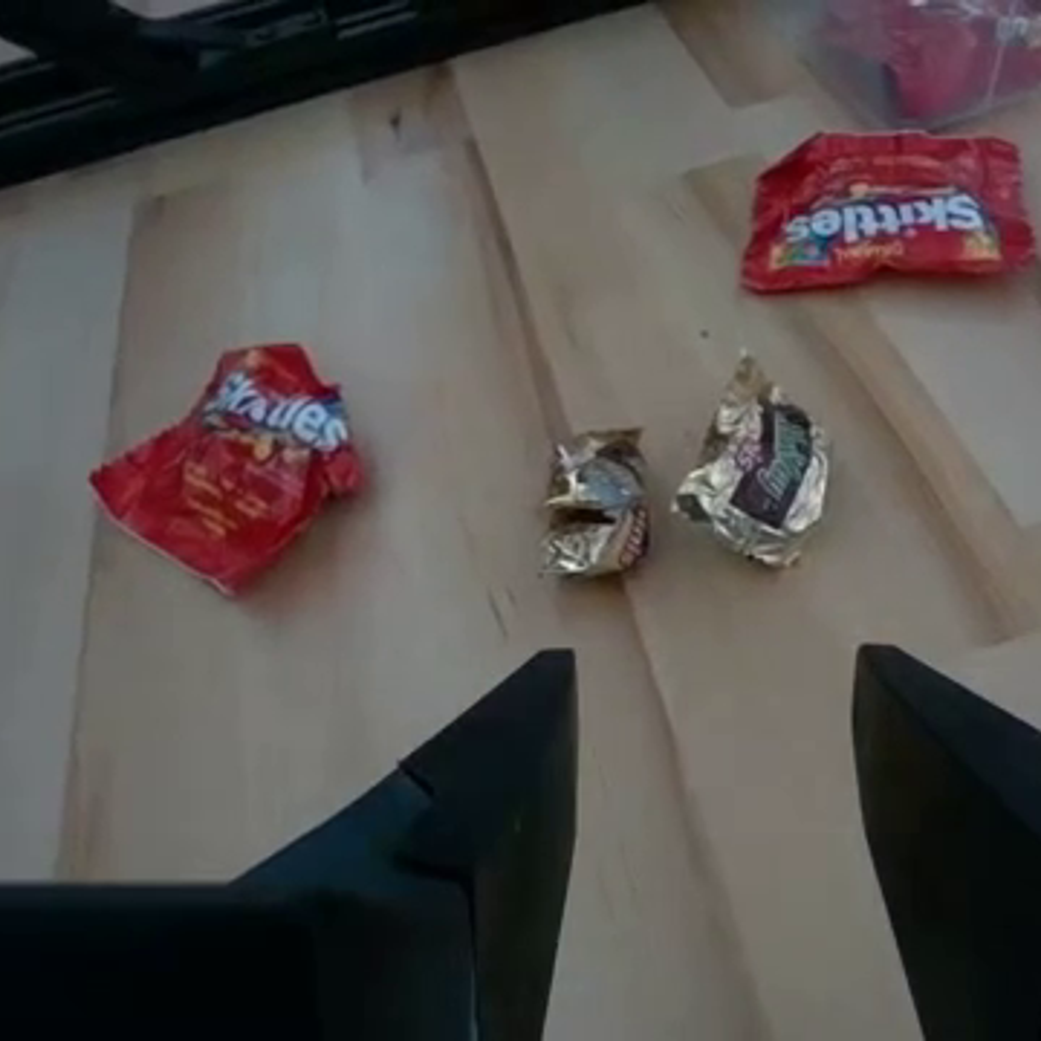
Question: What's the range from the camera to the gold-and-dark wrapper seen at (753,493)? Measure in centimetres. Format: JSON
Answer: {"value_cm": 21.6}

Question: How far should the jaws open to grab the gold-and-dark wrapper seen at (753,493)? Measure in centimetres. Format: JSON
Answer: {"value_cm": 3.1}

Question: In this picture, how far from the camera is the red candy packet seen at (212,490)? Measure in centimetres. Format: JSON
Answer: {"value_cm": 25.3}

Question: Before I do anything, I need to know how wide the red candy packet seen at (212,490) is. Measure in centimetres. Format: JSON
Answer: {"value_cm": 6.5}

